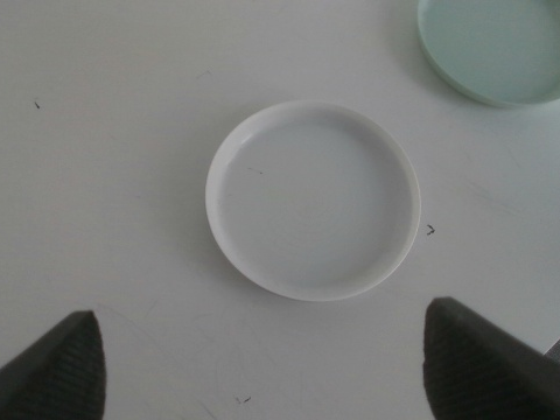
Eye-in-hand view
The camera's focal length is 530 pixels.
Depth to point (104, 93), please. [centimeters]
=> 52.8
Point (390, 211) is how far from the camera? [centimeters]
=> 47.0
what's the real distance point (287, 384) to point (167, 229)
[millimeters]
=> 166
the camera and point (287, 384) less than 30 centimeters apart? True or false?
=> false
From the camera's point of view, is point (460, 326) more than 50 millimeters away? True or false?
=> true
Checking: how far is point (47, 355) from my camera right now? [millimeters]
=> 93
